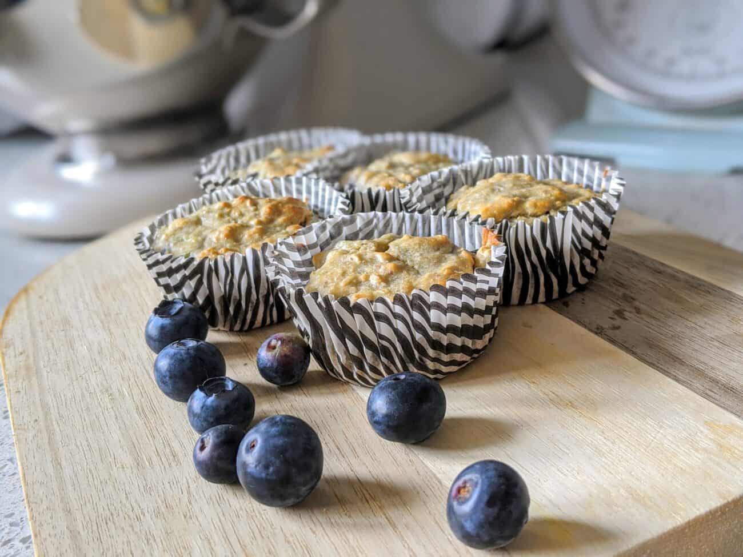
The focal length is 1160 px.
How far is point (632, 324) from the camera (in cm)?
32.1
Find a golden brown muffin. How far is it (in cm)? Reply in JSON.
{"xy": [393, 266], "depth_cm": 30.9}
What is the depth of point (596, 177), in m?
0.366
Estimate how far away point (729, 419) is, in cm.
27.8
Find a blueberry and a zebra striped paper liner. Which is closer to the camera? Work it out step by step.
Blueberry: at (280, 461), depth ~ 25.7 cm
Zebra striped paper liner: at (387, 321), depth ~ 29.6 cm
Depths: 25.7 < 29.6
Answer: blueberry
